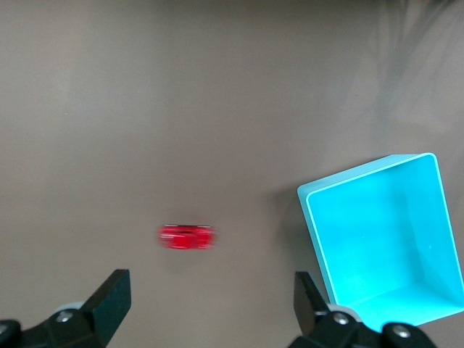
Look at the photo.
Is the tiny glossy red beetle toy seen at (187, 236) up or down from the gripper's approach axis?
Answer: down
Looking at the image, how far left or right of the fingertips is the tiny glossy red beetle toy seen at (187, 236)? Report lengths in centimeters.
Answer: 7.9 cm to the left
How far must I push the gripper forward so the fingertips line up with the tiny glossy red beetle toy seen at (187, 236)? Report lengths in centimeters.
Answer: 39.5 cm
